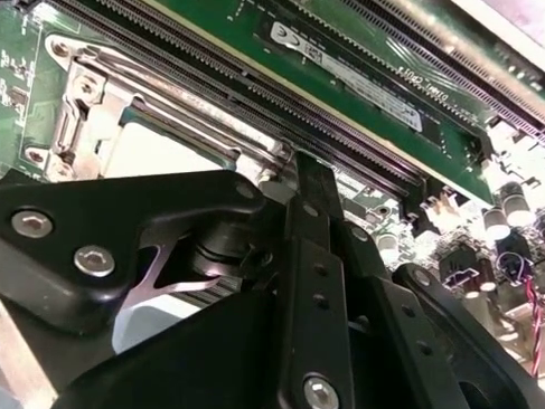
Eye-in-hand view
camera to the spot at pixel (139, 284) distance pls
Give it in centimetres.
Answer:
9.3 cm or so.
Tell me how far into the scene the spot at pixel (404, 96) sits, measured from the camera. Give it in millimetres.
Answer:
Depth: 125 mm.
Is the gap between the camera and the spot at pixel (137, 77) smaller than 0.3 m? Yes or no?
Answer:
yes
